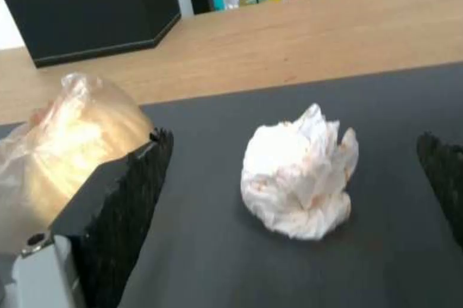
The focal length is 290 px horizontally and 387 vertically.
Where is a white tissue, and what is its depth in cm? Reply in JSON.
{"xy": [297, 172], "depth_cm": 14.1}
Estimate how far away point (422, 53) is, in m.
0.277
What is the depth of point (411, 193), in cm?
16.4
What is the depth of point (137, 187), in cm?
9.5
